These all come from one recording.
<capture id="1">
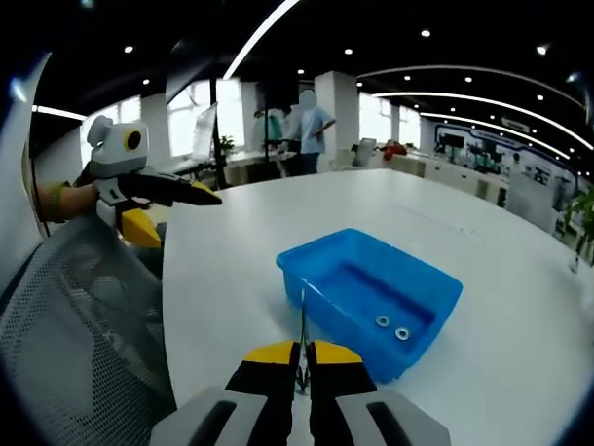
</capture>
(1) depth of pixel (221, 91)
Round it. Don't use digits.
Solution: Three hundred thirty-two centimetres.
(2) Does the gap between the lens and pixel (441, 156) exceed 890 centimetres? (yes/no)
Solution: No.
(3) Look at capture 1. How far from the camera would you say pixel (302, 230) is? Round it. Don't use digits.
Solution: Thirty-nine centimetres.
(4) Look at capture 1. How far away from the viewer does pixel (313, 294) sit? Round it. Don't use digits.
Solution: Seventeen centimetres.
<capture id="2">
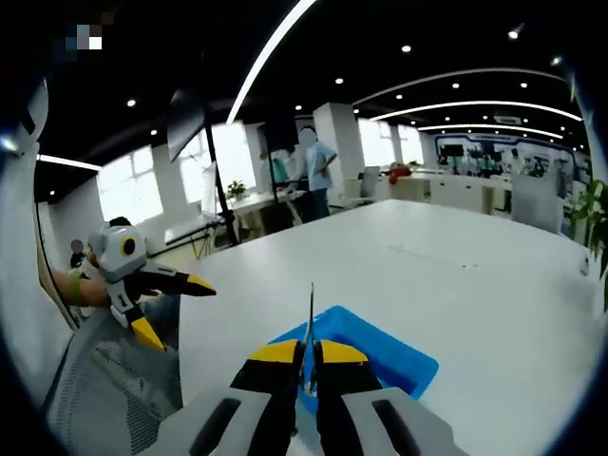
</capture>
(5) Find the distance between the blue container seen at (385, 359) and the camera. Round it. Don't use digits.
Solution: Twenty centimetres.
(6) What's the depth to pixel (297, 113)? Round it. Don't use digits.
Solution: Three hundred ninety-four centimetres.
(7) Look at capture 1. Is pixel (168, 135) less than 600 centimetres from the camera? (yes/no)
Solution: Yes.
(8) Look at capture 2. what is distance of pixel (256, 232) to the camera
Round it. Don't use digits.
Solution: Two hundred ninety centimetres.
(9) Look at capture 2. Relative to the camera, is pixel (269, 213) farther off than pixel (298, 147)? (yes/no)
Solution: Yes.
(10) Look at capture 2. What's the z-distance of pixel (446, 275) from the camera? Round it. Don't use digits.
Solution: Thirty-five centimetres.
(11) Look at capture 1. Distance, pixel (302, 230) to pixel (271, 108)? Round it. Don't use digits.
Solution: One hundred sixty-eight centimetres.
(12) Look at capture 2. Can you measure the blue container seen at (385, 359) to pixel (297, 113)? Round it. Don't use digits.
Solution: Four hundred eighty-seven centimetres.
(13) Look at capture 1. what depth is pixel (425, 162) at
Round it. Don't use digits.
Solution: Two hundred twenty-two centimetres.
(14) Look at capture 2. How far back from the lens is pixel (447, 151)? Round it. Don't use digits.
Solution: Three hundred fifty-three centimetres.
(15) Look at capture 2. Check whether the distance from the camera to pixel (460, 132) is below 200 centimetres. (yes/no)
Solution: No.
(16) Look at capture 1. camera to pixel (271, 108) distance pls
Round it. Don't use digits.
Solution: One hundred sixty-seven centimetres.
